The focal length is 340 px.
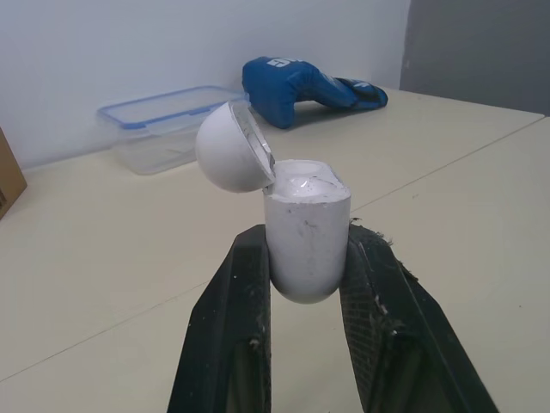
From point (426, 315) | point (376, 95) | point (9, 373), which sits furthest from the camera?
point (376, 95)

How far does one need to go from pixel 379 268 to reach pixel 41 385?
24.0 centimetres

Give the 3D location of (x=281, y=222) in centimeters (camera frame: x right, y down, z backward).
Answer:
(0.1, 0.3, -7.6)

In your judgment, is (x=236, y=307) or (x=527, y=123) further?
(x=527, y=123)

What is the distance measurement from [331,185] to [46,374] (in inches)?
9.44

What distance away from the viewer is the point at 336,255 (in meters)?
0.078

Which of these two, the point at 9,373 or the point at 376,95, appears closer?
the point at 9,373

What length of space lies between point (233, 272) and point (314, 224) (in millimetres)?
20

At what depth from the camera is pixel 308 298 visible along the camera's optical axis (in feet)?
0.264

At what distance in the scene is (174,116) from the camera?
1.536ft

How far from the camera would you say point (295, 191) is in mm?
76

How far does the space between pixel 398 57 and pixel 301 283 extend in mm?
965

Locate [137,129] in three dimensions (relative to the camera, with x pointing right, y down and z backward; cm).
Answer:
(-18.6, -10.4, -44.3)

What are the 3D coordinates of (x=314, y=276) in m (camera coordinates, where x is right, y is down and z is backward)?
(0.009, 0.016, -0.078)

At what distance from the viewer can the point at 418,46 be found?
33.99 inches

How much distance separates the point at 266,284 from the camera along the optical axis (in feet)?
0.227

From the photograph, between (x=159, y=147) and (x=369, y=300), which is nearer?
(x=369, y=300)

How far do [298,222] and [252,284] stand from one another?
0.017 m

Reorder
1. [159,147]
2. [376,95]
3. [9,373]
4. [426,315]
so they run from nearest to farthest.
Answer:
[426,315] → [9,373] → [159,147] → [376,95]

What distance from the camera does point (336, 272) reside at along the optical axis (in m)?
0.079

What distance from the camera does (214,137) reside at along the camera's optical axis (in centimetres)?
7.5

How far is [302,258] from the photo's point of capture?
0.076 metres
